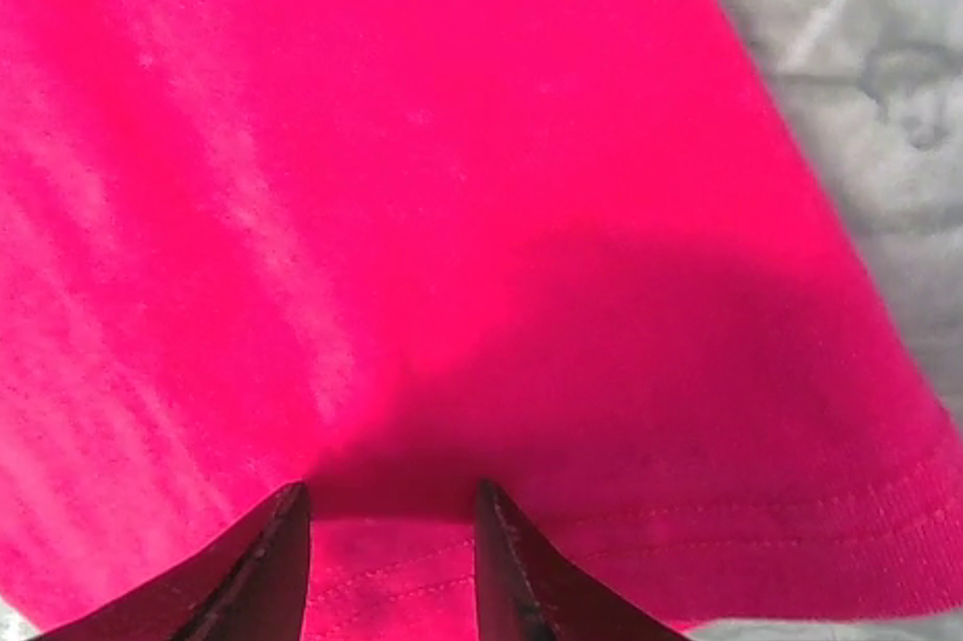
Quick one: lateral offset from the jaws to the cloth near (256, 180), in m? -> left by 0.020 m
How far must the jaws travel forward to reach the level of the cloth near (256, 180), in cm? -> approximately 2.5 cm
